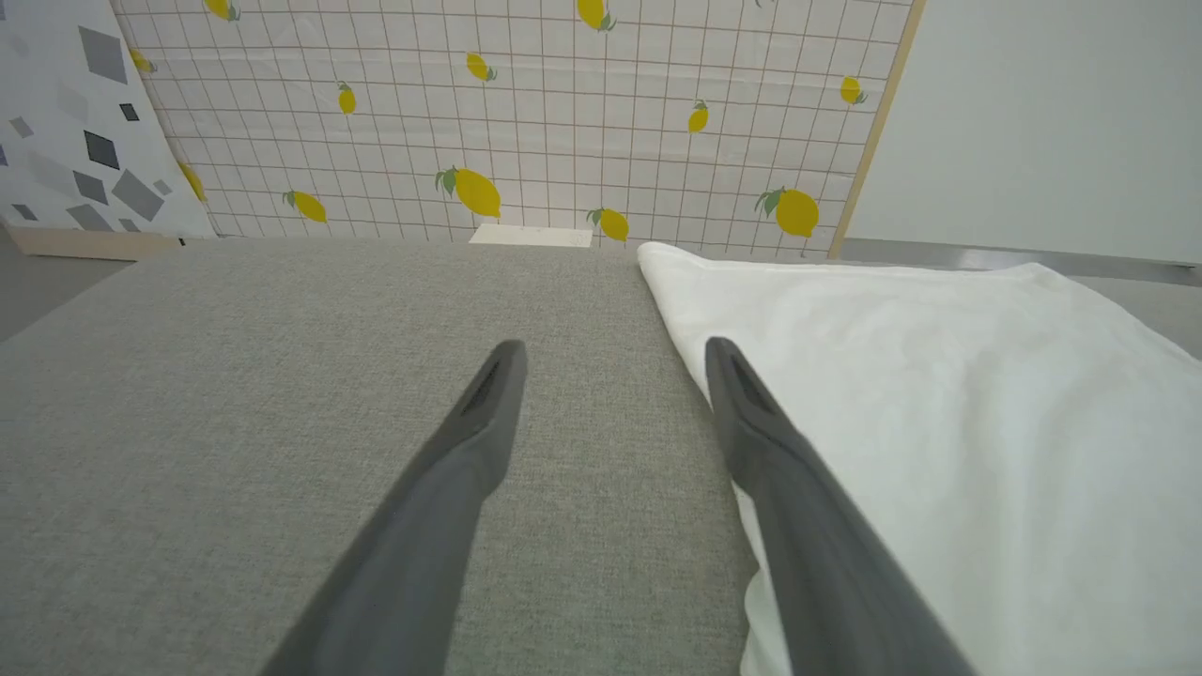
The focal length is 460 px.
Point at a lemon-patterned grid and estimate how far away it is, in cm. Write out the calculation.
Position in the image: (673, 114)
Opposite edges: (165, 130), (869, 130)
Apparent span = 869 - 165 = 704 px
Real span ~ 126.0 cm
Depth = focal length * real span / apparent span = 460 * 126.0 / 704 = 82.3 cm
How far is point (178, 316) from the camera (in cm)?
29.2
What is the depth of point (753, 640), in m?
0.15
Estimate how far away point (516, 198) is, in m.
0.87
